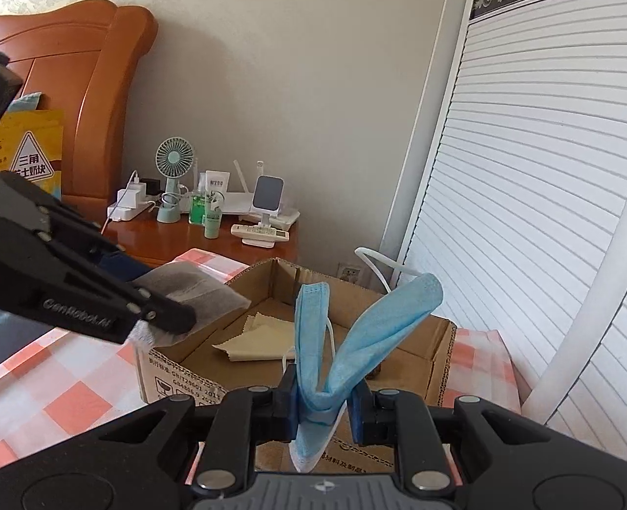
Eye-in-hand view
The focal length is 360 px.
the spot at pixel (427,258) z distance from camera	92.5 cm.
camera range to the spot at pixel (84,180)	80.0 cm.
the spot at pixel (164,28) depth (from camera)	84.2 cm.
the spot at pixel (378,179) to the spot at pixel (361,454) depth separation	85.3 cm.
